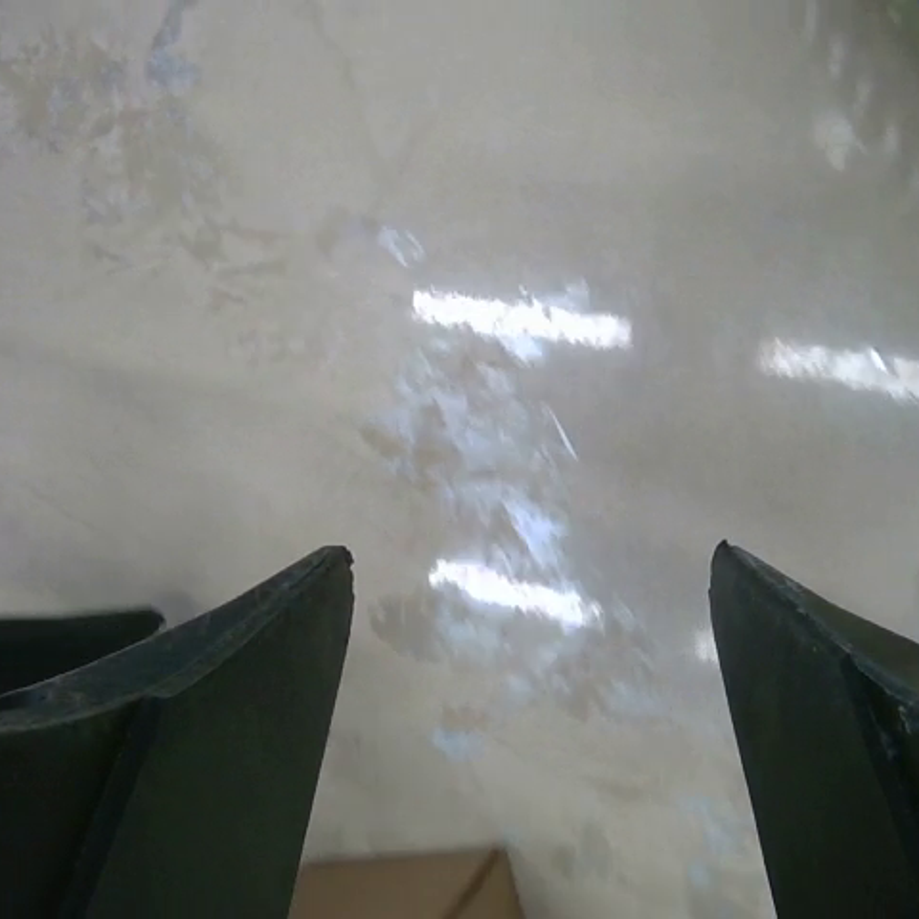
**Question:** Say whether the box at (x=439, y=885) is less than 500 millimetres from the pincer tips.
(1) Yes
(2) No
**Answer:** (1) Yes

